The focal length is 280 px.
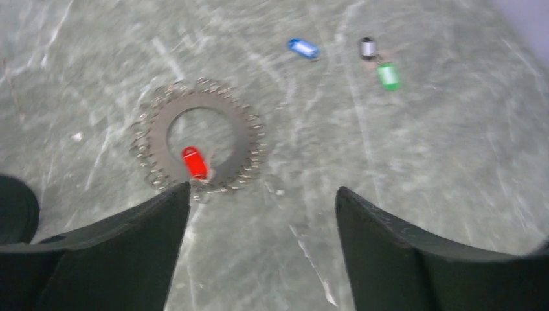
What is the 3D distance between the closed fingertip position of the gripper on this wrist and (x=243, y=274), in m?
0.216

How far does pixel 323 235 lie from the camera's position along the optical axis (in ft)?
1.173

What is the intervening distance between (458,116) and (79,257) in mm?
537

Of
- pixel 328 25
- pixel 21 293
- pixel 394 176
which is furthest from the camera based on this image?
pixel 328 25

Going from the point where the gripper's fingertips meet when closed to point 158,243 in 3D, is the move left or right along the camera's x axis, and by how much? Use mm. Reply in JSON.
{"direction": "left", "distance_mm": 39}

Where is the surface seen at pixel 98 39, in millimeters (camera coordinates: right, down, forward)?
(-244, -163, 385)

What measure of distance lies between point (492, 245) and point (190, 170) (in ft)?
1.427

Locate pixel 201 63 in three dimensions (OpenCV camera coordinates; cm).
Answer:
(-10.4, -13.5, 40.3)

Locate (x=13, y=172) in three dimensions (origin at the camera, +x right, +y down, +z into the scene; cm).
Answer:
(-29.7, 1.7, 31.5)

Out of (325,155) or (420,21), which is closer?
(325,155)

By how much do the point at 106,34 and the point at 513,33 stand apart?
0.735 meters

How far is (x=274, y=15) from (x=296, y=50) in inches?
2.89

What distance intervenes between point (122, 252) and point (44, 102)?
1.213 feet

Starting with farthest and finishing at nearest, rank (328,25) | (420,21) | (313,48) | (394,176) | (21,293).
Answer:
1. (420,21)
2. (328,25)
3. (313,48)
4. (394,176)
5. (21,293)

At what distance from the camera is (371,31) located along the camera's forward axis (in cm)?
48.2

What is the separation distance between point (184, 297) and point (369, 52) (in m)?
0.445

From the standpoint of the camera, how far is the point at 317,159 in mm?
389

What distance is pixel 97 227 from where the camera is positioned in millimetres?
87

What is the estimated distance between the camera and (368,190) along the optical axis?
1.274 feet

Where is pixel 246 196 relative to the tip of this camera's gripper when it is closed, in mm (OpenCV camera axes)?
(-29, 32, 206)

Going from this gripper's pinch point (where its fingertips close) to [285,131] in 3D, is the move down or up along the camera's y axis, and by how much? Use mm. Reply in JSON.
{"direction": "up", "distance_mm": 53}

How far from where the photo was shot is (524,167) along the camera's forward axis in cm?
45.2

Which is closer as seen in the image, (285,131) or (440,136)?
(285,131)

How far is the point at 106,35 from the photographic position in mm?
389

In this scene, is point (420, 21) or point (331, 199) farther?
point (420, 21)

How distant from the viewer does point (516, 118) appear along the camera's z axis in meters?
0.483

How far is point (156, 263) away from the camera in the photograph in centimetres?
10.8
